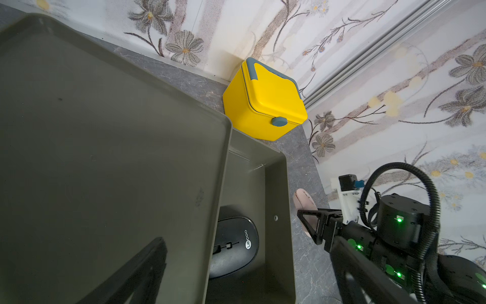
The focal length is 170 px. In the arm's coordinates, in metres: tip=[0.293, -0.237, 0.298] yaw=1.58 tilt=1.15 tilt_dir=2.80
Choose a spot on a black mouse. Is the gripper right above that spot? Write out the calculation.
Black mouse: pixel (235, 249)
Going straight down, the gripper lands at: (193, 252)
Gap right in the picture ~ 0.064 m
Gap up in the picture ~ 0.005 m
Picture right, in the arm's axes = (cos(yaw), sin(yaw)) = (cos(1.58), sin(1.58)) = (-0.009, 1.000)
Picture up, in the arm's axes = (-sin(yaw), cos(yaw)) = (-1.000, -0.009)
Move = gap right * picture right + gap up * picture up = 0.064 * (-0.009, 1.000) + 0.005 * (-1.000, -0.009) = (-0.006, 0.064) m
New position = tip + move = (0.293, -0.237) + (-0.006, 0.064) = (0.287, -0.173) m
Distance to move = sqrt((-0.006)**2 + 0.064**2) = 0.064 m
Lined up (within 0.02 m)? 0.064 >= 0.02, so no
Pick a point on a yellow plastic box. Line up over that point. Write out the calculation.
Yellow plastic box: pixel (264, 105)
Going straight down, the gripper lands at: (193, 252)
Gap right in the picture ~ 0.149 m
Gap up in the picture ~ 0.302 m
Picture right, in the arm's axes = (cos(yaw), sin(yaw)) = (cos(1.58), sin(1.58)) = (-0.009, 1.000)
Picture up, in the arm's axes = (-sin(yaw), cos(yaw)) = (-1.000, -0.009)
Move = gap right * picture right + gap up * picture up = 0.149 * (-0.009, 1.000) + 0.302 * (-1.000, -0.009) = (-0.303, 0.146) m
New position = tip + move = (0.293, -0.237) + (-0.303, 0.146) = (-0.010, -0.091) m
Distance to move = sqrt((-0.303)**2 + 0.146**2) = 0.336 m
Lined up already (within 0.02 m)? 0.336 >= 0.02, so no
